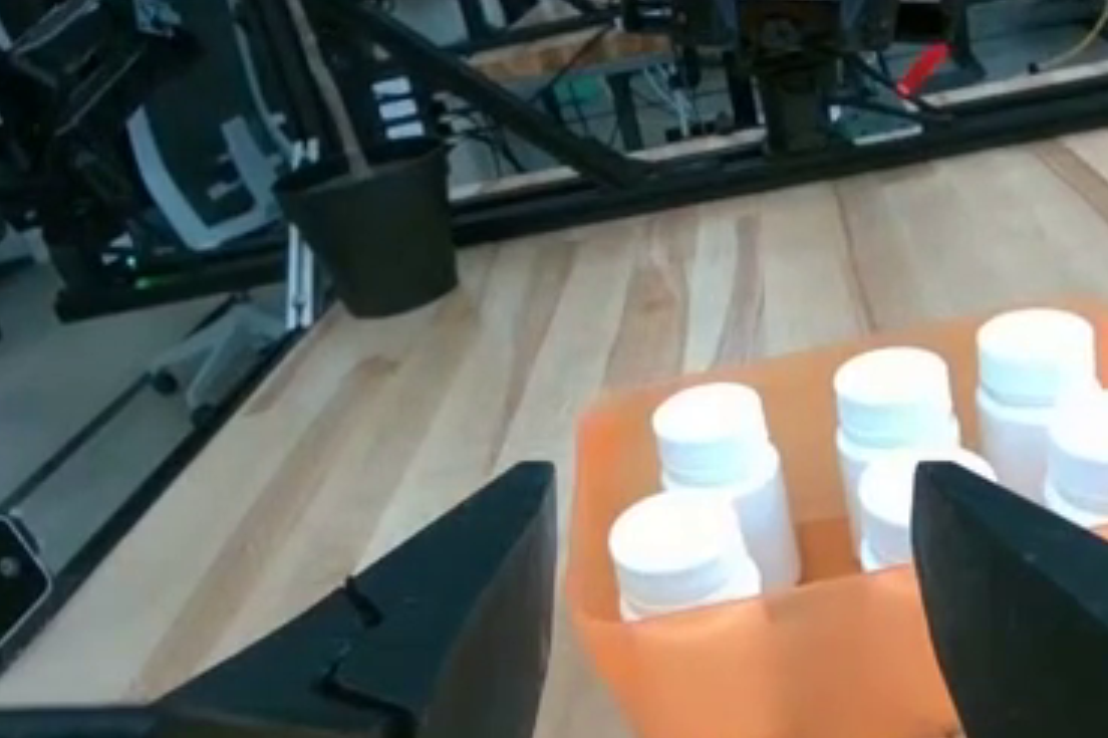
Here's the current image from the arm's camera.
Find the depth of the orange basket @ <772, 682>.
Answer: 25.4cm.
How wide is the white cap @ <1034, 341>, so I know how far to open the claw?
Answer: 3.1cm.
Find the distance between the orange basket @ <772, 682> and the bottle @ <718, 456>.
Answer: 6.1cm.
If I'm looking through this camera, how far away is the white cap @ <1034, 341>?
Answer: 27.6cm.
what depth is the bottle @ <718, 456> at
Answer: 27.0cm.
